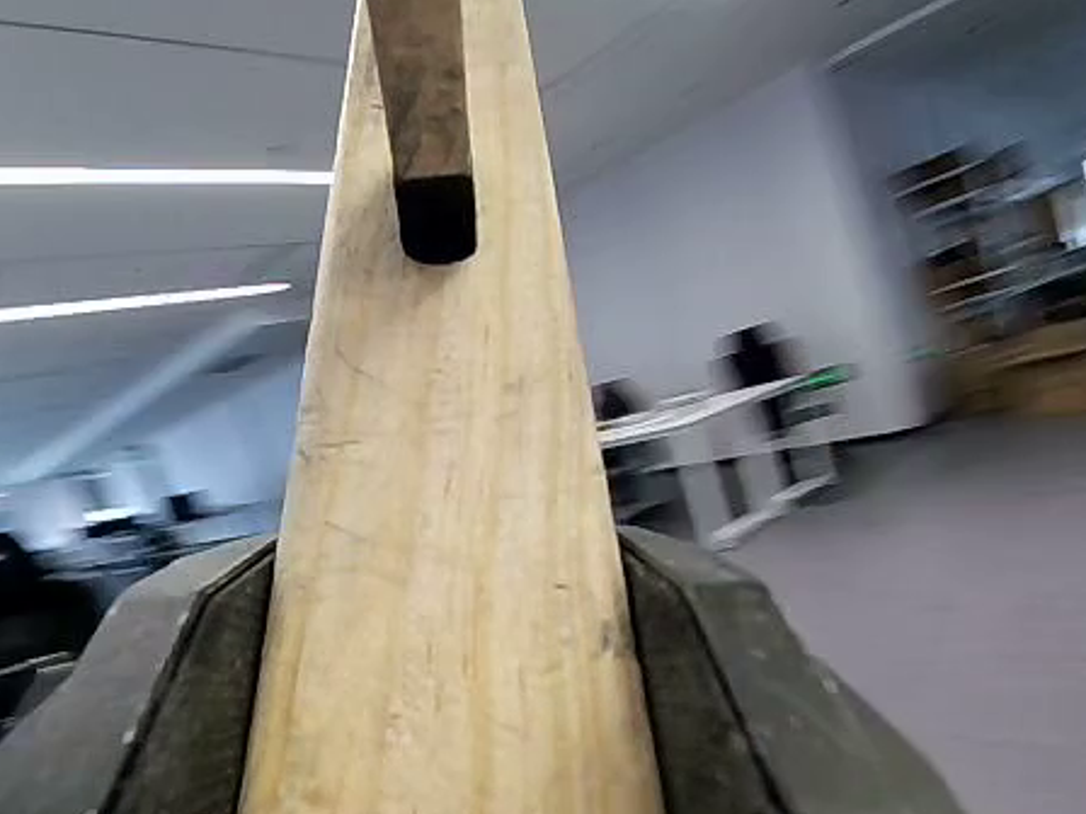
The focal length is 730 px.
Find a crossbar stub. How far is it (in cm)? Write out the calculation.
Position in the image: (410, 25)
Opposite edges: (377, 74), (464, 63)
Size in the image = √((464 − 377)² + (74 − 63)²) = 88 px
Actual size ≈ 1.2 cm
Distance from the camera = focal length × actual size / size in the image = 730 × 1.2 / 88 = 10.0 cm
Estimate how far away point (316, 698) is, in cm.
7.7
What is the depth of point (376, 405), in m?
0.10
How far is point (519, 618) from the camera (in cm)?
8.0
